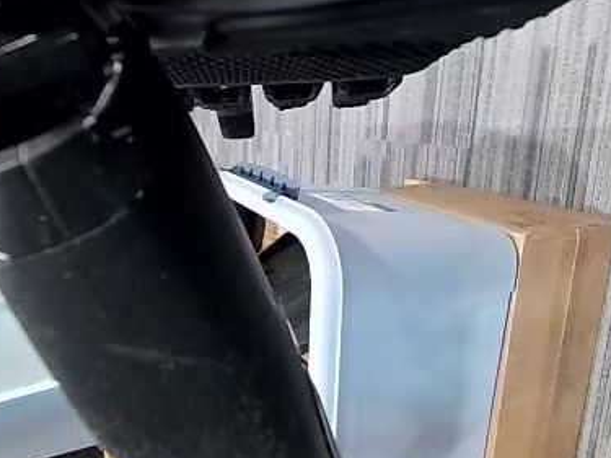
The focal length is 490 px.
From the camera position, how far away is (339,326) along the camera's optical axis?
40.3 cm

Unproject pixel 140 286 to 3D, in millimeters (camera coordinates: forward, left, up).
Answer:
(62, 22, -7)

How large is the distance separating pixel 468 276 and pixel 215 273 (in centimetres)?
47.5

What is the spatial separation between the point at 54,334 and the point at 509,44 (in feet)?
2.484

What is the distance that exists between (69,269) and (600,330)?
27.29 inches

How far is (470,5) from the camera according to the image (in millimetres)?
66

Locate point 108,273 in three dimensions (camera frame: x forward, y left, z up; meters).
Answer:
(0.060, 0.025, -0.006)

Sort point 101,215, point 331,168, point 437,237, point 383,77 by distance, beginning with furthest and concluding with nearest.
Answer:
point 331,168
point 437,237
point 383,77
point 101,215

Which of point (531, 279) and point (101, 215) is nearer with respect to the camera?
point (101, 215)

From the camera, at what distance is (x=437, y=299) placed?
1.558 ft

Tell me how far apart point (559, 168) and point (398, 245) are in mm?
313

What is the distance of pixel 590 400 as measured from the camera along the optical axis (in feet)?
2.205

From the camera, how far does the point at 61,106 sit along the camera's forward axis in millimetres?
57

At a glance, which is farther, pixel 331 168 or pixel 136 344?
pixel 331 168

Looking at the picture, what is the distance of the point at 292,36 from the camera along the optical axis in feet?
0.222

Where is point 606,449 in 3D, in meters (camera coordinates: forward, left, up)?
(0.668, -0.356, -0.262)

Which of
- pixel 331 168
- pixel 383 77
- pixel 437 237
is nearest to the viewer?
pixel 383 77

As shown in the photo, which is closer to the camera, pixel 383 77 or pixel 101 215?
pixel 101 215

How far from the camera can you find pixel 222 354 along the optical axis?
0.070m

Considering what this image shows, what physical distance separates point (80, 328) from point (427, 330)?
43.6cm

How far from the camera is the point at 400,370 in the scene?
460mm

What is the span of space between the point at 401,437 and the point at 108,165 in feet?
1.610

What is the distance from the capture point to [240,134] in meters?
0.151
